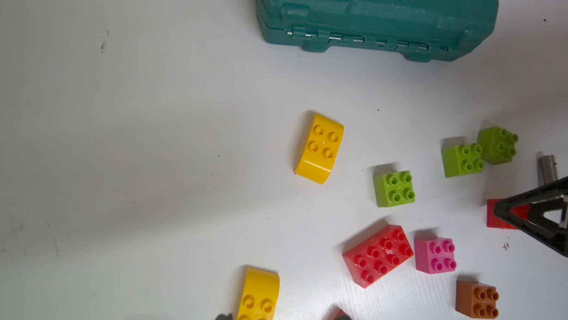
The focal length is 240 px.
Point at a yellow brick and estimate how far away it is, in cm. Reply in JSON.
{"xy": [262, 283], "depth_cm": 21.2}
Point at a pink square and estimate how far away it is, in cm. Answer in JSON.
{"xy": [434, 250], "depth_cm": 24.1}
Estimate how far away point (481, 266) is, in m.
0.27
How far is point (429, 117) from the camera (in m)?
0.27
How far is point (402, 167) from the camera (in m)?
0.26
